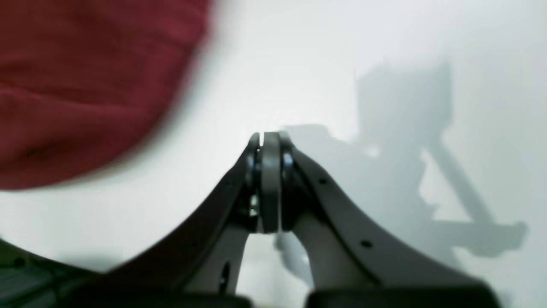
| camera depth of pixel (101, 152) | 0.20 metres |
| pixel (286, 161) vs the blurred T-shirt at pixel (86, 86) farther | the blurred T-shirt at pixel (86, 86) |
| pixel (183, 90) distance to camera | 0.19 metres |
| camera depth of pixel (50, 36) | 0.19 metres |
